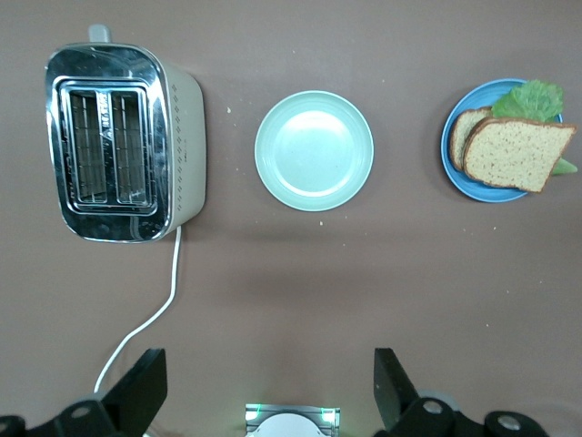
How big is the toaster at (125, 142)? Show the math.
Actual span ≈ 24.4 cm
Edges: (123, 44), (129, 241)
Span in the image = sqrt((129 - 123)^2 + (241 - 44)^2) = 197 px
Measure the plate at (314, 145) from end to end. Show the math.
Actual span ≈ 19.9 cm
Edges: (314, 90), (314, 210)
Span in the image = 210 - 90 = 120 px
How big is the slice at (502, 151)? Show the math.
Actual span ≈ 14.0 cm
Edges: (466, 146), (558, 159)
Span in the image = sqrt((558 - 466)^2 + (159 - 146)^2) = 93 px
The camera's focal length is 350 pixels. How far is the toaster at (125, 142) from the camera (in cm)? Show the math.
Distance = focal length * actual span / span in the image = 350 * 24.4 / 197 = 43.4 cm
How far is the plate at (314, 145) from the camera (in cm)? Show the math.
Distance = focal length * actual span / span in the image = 350 * 19.9 / 120 = 58.0 cm
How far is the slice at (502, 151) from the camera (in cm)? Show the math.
Distance = focal length * actual span / span in the image = 350 * 14.0 / 93 = 52.7 cm
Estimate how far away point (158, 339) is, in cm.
70.5
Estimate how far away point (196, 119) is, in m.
0.55
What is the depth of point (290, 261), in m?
0.66
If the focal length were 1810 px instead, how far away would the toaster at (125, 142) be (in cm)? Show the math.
Distance = focal length * actual span / span in the image = 1810 * 24.4 / 197 = 224.2 cm
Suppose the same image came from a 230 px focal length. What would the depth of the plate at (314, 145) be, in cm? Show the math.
Distance = focal length * actual span / span in the image = 230 * 19.9 / 120 = 38.1 cm
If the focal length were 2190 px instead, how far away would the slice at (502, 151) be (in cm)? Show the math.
Distance = focal length * actual span / span in the image = 2190 * 14.0 / 93 = 329.7 cm
